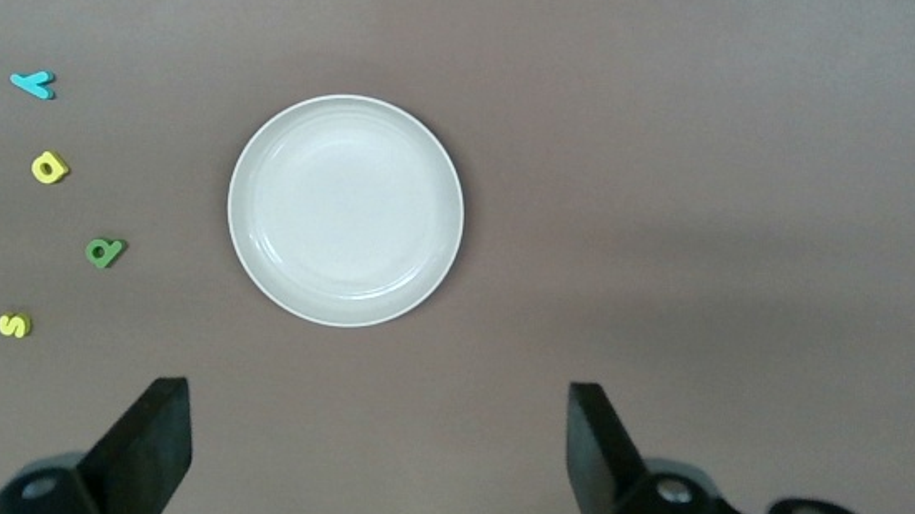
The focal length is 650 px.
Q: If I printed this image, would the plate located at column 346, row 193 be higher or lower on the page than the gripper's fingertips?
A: In the image, the plate located at column 346, row 193 appears higher than the gripper's fingertips.
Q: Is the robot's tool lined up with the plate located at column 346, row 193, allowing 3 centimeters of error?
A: no
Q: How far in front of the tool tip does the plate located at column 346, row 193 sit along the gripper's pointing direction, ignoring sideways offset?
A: Estimated 39.7 centimeters.
